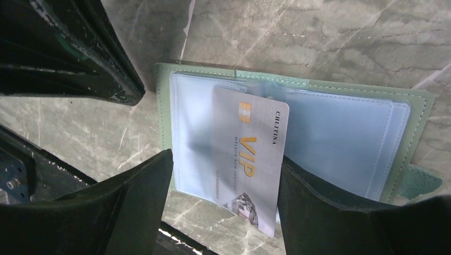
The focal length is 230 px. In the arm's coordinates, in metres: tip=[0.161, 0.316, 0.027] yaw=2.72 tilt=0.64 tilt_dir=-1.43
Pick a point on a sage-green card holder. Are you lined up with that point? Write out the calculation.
Sage-green card holder: pixel (339, 111)
Going straight down, the gripper lands at: (221, 154)
Gap right in the image ≈ 0.066 m
Gap up in the image ≈ 0.031 m
Image right, in the arm's axes = (cos(yaw), sin(yaw)) = (cos(2.72), sin(2.72)) = (-0.912, 0.409)
Image up, in the arm's axes = (-sin(yaw), cos(yaw)) = (-0.409, -0.912)
Move = gap right · image right + gap up · image up = 0.066 · (-0.912, 0.409) + 0.031 · (-0.409, -0.912) = (-0.073, -0.001) m
New position = tip + move = (0.161, 0.316) + (-0.073, -0.001) = (0.088, 0.315) m
Distance to move = √((-0.073)² + (-0.001)²) = 0.073 m
Lined up (within 0.02 m)? 0.073 ≥ 0.02, so no
